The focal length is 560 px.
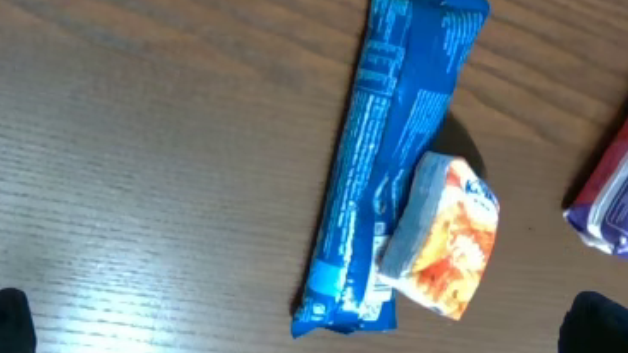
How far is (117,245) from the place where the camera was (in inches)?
11.00

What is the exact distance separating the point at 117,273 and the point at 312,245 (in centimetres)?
10.4

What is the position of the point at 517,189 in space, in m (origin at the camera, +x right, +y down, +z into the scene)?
(0.124, 0.007, 0.345)

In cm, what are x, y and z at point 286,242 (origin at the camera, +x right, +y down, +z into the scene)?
(-1.5, 3.5, 30.8)

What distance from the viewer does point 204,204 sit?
287 mm

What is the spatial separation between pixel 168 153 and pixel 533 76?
0.692 feet

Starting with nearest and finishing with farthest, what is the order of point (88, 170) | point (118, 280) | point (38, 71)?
point (38, 71)
point (88, 170)
point (118, 280)

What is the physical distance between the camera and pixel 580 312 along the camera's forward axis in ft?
0.31

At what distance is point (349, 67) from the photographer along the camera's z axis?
28.8 centimetres

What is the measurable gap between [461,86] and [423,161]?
0.06 metres

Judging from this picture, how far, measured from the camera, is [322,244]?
0.29 metres

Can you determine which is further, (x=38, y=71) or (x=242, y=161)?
(x=242, y=161)

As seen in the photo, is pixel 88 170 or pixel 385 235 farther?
pixel 385 235

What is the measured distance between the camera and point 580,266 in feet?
1.25

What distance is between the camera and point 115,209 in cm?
27.3

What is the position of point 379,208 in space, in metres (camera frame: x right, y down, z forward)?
(0.033, 0.016, 0.288)

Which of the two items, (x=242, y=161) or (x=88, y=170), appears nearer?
(x=88, y=170)

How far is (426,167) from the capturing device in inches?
11.25

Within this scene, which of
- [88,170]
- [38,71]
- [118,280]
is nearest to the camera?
[38,71]

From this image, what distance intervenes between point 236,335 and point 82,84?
15.9 centimetres

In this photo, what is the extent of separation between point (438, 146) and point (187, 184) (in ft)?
0.47

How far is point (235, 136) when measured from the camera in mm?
280

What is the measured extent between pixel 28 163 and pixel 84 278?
0.213 feet
